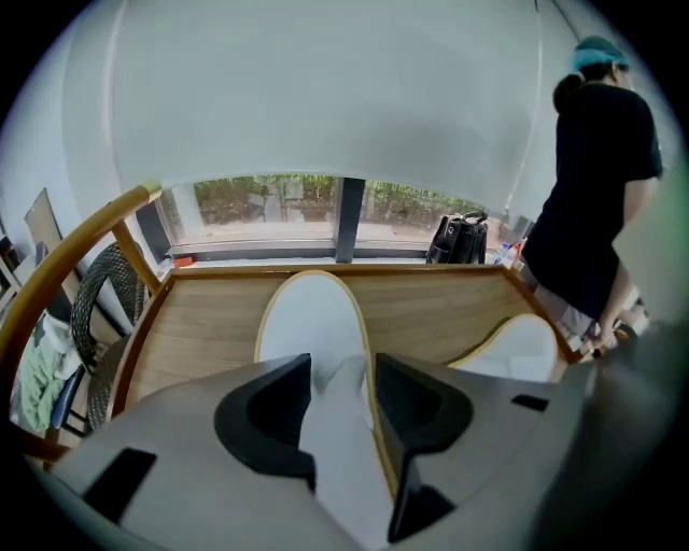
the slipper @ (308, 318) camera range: 13.8 cm
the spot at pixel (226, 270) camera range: 19.6 cm
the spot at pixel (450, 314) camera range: 19.9 cm
